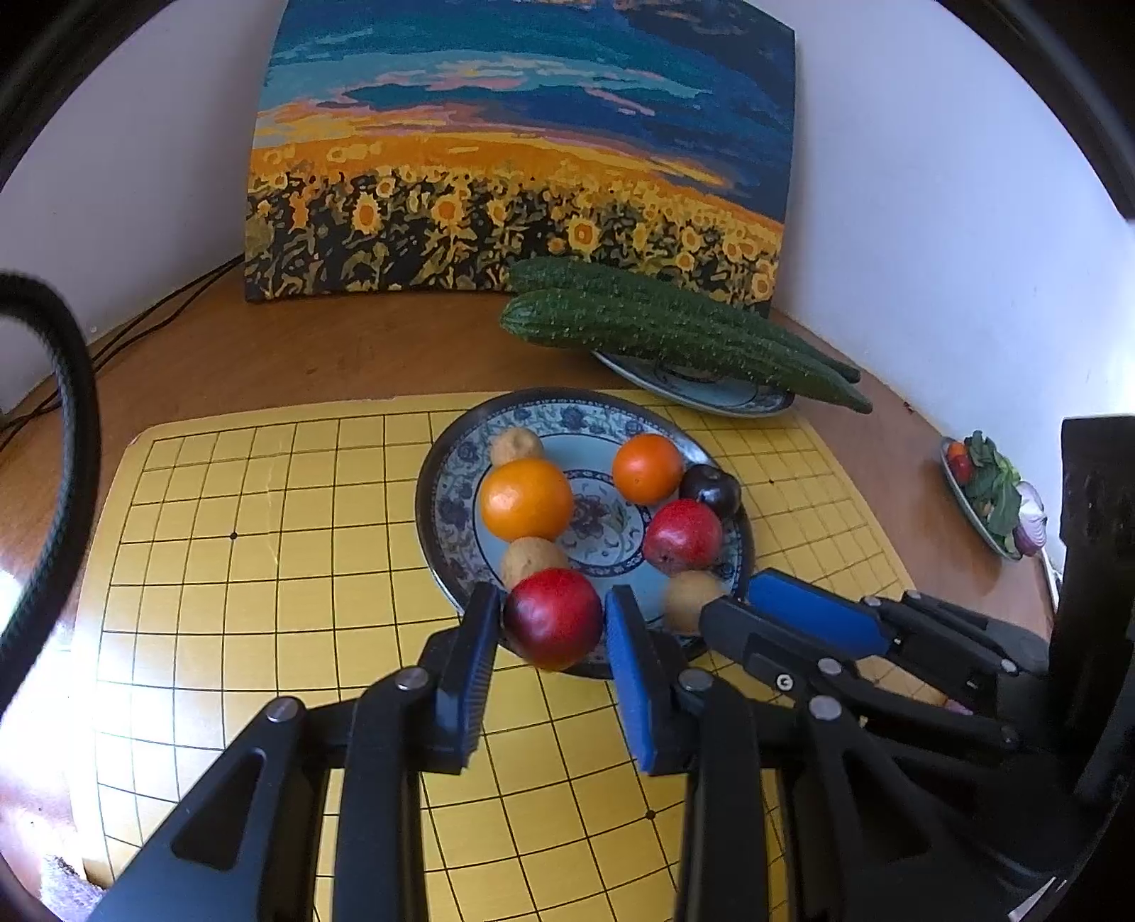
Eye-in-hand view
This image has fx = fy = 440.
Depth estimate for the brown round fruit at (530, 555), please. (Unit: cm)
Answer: 14.6 centimetres
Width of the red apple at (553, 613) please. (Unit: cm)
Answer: 2.7 centimetres
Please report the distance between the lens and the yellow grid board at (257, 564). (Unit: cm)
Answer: 14.6 centimetres
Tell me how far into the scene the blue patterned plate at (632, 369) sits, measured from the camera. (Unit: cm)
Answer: 26.4 centimetres
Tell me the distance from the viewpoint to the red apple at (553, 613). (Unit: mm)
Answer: 110 millimetres
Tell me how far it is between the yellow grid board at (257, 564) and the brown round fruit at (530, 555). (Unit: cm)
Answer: 11.2 centimetres
